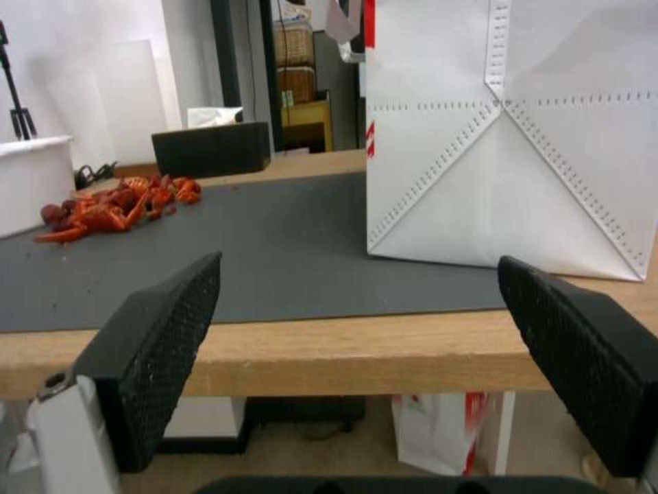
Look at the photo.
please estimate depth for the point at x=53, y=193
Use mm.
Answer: 516 mm.
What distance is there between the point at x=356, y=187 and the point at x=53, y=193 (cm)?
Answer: 47.1 cm.
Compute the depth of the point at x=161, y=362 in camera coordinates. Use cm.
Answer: 8.0 cm.
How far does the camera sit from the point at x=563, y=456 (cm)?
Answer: 106.1 cm.
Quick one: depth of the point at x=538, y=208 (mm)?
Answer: 251 mm.
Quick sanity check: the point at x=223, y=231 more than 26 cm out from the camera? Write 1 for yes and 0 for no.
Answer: 1
